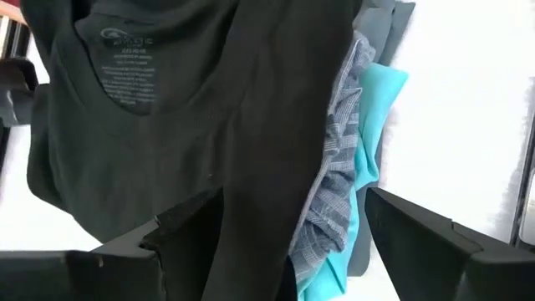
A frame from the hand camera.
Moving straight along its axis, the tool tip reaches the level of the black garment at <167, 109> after 0.051 m.
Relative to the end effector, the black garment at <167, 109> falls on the left.
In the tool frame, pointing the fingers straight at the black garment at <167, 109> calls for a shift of 0.066 m to the left and 0.026 m up.
